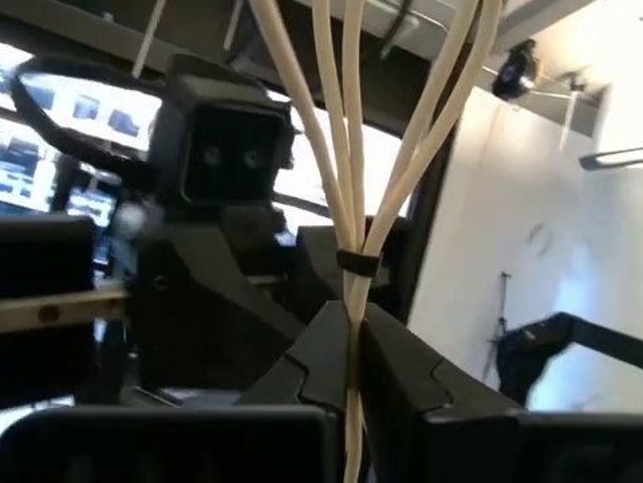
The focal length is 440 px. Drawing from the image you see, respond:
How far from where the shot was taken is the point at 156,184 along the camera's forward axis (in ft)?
0.607

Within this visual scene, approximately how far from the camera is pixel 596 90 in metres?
3.079

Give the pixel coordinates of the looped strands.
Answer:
(336, 121)

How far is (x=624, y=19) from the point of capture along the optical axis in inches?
95.74

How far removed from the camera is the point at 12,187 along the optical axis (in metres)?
2.922

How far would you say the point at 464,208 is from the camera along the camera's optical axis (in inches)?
126.72

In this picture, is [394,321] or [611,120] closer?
[394,321]

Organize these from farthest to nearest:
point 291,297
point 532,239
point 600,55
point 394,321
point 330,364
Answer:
point 532,239 → point 600,55 → point 291,297 → point 394,321 → point 330,364

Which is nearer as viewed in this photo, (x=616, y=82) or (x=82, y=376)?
(x=82, y=376)

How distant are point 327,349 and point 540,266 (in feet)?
12.052

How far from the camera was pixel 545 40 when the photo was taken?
2.728 metres

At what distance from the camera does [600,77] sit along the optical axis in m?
2.920

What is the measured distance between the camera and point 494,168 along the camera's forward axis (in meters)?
3.195

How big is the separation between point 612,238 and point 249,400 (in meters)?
3.632

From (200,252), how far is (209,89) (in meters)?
0.069

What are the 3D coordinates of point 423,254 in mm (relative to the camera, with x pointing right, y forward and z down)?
(149, 637, 19)

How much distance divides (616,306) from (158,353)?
3.576 metres

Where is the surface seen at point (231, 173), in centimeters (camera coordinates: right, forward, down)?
(-3.9, 18.6, -2.9)

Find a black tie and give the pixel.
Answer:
[352, 262]
